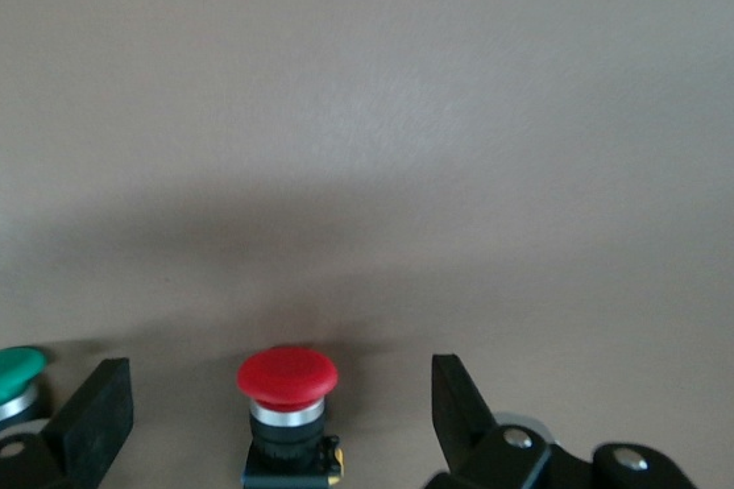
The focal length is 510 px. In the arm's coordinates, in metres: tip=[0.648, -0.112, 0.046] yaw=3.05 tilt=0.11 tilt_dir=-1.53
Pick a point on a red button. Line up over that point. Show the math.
Red button: pixel (287, 378)
Going straight down, the gripper lands at: (291, 319)
Gap right in the picture ≈ 0.000 m
Gap up in the picture ≈ -0.016 m
Picture right, in the arm's axes = (cos(yaw), sin(yaw)) = (cos(3.05), sin(3.05)) = (-0.996, 0.091)
Picture up, in the arm's axes = (-sin(yaw), cos(yaw)) = (-0.091, -0.996)
Move = gap right × picture right + gap up × picture up = 0.000 × (-0.996, 0.091) + (-0.016) × (-0.091, -0.996) = (0.001, 0.016) m
New position = tip + move = (0.648, -0.112) + (0.001, 0.016) = (0.649, -0.096) m
Distance to move = √(0.001² + 0.016²) = 0.016 m
Lined up before the move (within 0.02 m)? 0.016 < 0.02, so yes
